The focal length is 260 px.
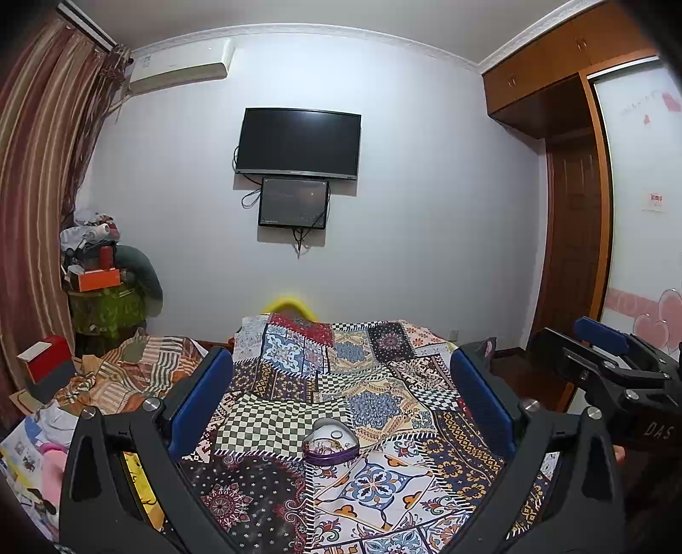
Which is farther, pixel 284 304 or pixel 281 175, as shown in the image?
pixel 284 304

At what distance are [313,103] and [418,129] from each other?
725 millimetres

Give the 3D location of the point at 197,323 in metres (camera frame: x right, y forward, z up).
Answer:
(-0.967, 1.548, -0.324)

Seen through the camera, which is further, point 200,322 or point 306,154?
point 200,322

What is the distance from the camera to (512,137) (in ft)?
5.42

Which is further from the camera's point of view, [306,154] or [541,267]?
[541,267]

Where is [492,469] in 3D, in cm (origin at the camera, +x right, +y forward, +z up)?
(24.4, 28.0, -31.5)

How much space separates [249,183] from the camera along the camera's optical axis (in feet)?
4.80

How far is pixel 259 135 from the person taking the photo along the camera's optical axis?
53.45 inches

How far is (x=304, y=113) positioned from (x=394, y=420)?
1610mm

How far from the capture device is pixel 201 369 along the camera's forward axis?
0.09 metres

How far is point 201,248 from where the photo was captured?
147.8 centimetres

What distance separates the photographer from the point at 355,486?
291 millimetres

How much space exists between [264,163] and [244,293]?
2.637ft

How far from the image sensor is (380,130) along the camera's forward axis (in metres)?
1.51

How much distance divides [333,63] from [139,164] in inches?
60.05

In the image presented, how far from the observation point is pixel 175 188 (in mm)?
1383
